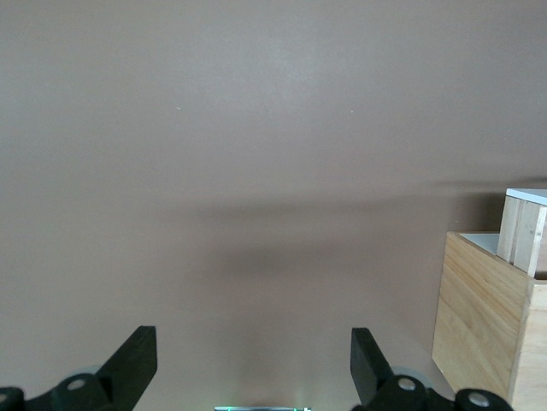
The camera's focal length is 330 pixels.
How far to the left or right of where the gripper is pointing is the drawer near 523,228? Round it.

33 cm to the right or so.

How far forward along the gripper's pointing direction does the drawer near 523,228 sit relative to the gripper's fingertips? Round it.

It's 27 cm.

